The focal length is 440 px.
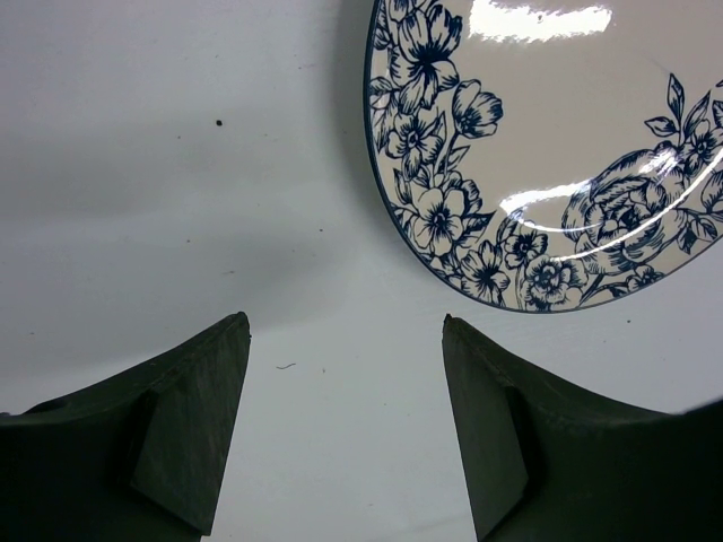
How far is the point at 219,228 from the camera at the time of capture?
193mm

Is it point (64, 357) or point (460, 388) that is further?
point (64, 357)

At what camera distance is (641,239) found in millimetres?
229

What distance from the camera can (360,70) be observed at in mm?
174

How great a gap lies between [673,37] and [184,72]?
20.2 centimetres

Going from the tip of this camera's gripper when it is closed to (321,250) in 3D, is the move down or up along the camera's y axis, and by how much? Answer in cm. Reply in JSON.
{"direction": "up", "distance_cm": 2.9}

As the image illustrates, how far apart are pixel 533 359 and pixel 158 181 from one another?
231 millimetres

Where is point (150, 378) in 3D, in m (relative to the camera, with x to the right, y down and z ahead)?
(-0.044, 0.022, 0.090)

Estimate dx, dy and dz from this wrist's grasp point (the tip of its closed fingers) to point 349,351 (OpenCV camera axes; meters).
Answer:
(-0.002, 0.025, 0.091)

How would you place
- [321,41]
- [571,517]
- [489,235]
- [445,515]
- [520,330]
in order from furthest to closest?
[445,515], [520,330], [489,235], [321,41], [571,517]

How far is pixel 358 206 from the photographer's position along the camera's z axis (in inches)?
7.92

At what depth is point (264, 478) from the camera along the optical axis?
274 millimetres

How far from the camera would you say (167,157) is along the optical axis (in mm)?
174

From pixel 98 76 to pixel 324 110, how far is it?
0.269 ft

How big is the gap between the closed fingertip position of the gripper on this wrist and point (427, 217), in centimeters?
6.9

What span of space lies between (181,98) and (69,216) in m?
0.067

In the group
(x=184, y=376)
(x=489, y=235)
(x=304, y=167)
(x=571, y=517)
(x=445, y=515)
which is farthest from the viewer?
(x=445, y=515)

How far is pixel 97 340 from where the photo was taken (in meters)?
0.205

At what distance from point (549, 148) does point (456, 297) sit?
3.41 inches

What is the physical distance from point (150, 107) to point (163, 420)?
0.127 meters

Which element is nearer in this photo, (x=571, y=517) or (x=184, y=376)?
(x=571, y=517)

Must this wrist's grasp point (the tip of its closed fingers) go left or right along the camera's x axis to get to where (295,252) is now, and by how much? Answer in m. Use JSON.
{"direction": "left", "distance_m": 0.026}

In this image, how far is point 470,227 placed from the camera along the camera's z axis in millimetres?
206

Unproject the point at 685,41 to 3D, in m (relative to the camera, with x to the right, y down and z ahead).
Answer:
(0.138, -0.100, 0.190)

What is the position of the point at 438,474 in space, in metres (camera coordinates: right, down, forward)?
(0.052, 0.143, 0.311)

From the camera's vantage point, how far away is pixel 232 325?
0.132 meters
